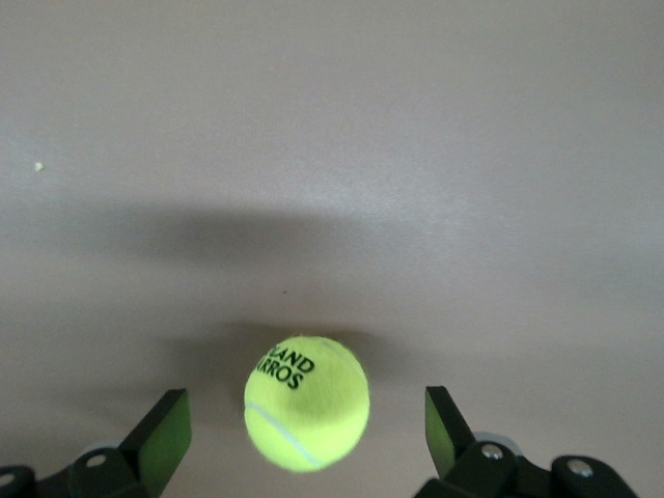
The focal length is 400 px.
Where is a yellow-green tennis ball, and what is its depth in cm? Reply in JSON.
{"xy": [307, 388], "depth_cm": 19.1}
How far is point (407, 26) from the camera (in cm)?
23.5
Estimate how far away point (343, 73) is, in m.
0.235
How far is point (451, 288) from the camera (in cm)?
24.6
